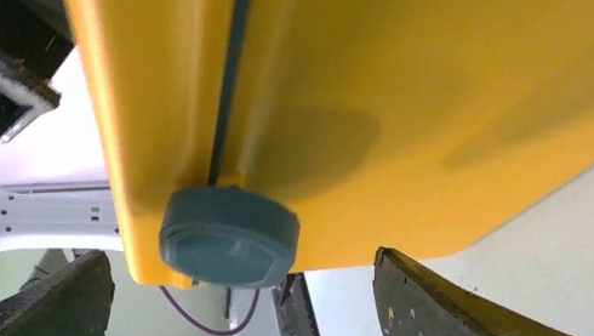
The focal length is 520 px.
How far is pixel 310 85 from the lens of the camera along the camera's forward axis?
4.19 inches

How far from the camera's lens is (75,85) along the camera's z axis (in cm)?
80.0

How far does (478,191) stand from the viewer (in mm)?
180

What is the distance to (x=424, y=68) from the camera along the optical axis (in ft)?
0.361

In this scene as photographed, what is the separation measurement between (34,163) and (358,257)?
0.823 m

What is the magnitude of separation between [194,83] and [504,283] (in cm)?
17.8

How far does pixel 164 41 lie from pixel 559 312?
175 mm

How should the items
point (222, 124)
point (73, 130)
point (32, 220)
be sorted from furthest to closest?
point (73, 130)
point (32, 220)
point (222, 124)

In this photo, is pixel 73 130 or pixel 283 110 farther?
pixel 73 130

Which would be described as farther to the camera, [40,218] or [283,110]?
[40,218]

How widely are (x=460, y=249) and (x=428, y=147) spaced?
0.118 metres

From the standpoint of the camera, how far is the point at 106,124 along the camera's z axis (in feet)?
0.346

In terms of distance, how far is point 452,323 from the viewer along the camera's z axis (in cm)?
9.5

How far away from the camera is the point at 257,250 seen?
13.0 centimetres

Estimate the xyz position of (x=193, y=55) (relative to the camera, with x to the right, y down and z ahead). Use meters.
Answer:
(-0.018, -0.019, 0.090)

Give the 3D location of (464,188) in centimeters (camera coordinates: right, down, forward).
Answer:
(5.4, 0.7, 17.6)

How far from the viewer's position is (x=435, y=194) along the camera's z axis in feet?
0.574

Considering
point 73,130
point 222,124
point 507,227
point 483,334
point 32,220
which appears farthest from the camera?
point 73,130

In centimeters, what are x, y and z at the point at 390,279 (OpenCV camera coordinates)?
(2.4, 2.9, 13.5)

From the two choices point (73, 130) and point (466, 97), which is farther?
point (73, 130)

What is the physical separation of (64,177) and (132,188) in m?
0.886

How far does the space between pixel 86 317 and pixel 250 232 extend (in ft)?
0.143

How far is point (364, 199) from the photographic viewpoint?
167 millimetres
